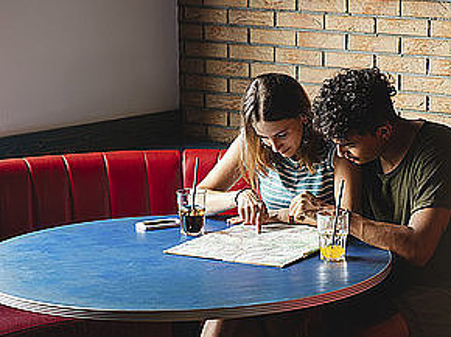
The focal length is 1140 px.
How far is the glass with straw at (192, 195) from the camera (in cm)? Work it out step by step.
Edge pixels: (195, 161), (201, 235)
True size ≈ 19.0 cm
Size in pixels = √((201 - 195)² + (235 - 161)²) = 74 px
Depth = focal length · true size / size in pixels = 1140 · 19.0 / 74 = 292.7 cm
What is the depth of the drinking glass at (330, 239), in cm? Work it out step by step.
Edge pixels: (332, 210), (332, 262)
True size ≈ 12.0 cm
Size in pixels = 262 - 210 = 52 px
Depth = focal length · true size / size in pixels = 1140 · 12.0 / 52 = 263.1 cm
